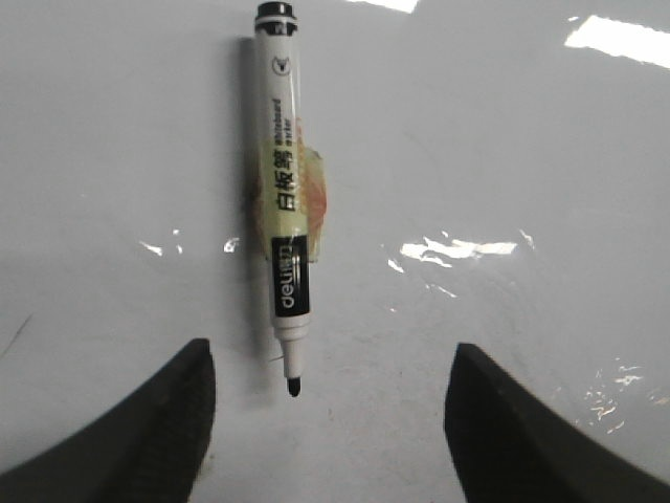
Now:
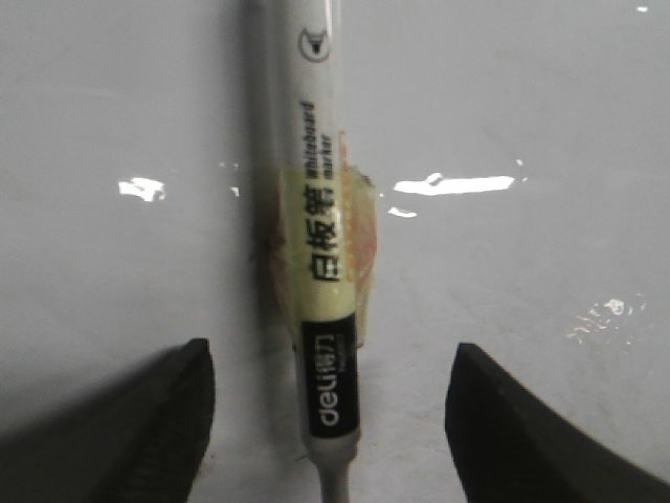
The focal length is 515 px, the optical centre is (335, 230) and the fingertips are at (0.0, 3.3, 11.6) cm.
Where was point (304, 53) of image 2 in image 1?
[274, 70]
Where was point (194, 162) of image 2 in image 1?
[206, 143]
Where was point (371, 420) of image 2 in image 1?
[326, 338]
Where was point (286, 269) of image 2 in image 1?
[262, 206]
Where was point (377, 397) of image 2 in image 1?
[331, 321]
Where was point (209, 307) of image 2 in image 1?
[212, 240]
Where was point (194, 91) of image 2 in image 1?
[208, 98]
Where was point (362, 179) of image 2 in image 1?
[314, 154]
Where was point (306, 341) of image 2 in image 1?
[273, 250]
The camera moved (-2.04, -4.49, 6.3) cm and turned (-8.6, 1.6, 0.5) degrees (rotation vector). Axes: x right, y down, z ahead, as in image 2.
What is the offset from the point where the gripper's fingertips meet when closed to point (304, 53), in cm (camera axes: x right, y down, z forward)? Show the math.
Same point in image 1: (274, 70)
Lens distortion: small
Without the rotation = (274, 70) rotated by (8.6, -1.6, -0.5) degrees = (253, -20)
Disparity in y = -20 - 53 = -73 px
Pixels from centre = -20 - 230 = -250 px
Depth = (focal length * move down - pixels from centre * move ahead) / disparity = (515 * (-4.49) - (-250) * 6.3) / (-73) = (-2312.35 - (-1575)) / (-73) = -737.35 / (-73) = 10.1 cm
Right of the camera = (x - centre x) * depth / focal length = (304 - 335) * 10.1 / 515 = -0.6 cm
Down from the camera = (y - centre y) * depth / focal length = (53 - 230) * 10.1 / 515 = -3.5 cm
From the fingertips = (right, down, depth) - fingertips = (-0.6, -3.5, 10.1) - (0.0, 3.3, 11.6) = (-0.6, -6.8, -1.5) cm
Between the fingers? no
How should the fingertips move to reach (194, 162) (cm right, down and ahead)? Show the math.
Same point in image 1: (206, 143)
Lens distortion: small
Without the rotation = (206, 143) rotated by (8.6, -1.6, -0.5) degrees = (184, 61)
Disparity in y = 61 - 162 = -101 px
Pixels from centre = 61 - 230 = -169 px
Depth = (focal length * move down - pixels from centre * move ahead) / disparity = (515 * (-4.49) - (-169) * 6.3) / (-101) = (-2312.35 - (-1064.7)) / (-101) = -1247.65 / (-101) = 12.4 cm
Right of the camera = (x - centre x) * depth / focal length = (194 - 335) * 12.4 / 515 = -3.4 cm
Down from the camera = (y - centre y) * depth / focal length = (162 - 230) * 12.4 / 515 = -1.6 cm
From the fingertips = (right, down, depth) - fingertips = (-3.4, -1.6, 12.4) - (0.0, 3.3, 11.6) = (-3.4, -4.9, 0.8) cm
Between the fingers? no
